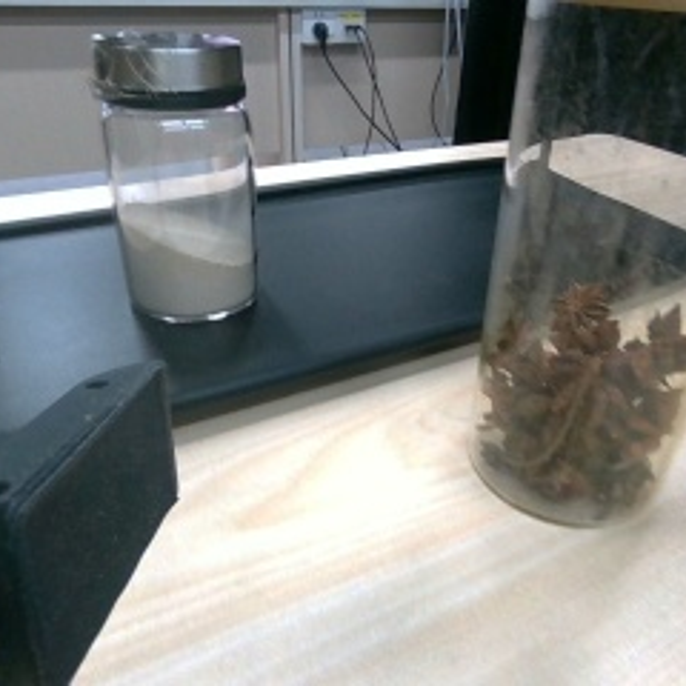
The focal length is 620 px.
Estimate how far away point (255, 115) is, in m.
1.605
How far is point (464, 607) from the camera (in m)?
0.163
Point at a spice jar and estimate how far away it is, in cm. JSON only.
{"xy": [170, 87], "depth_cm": 21.7}
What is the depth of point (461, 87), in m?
1.468
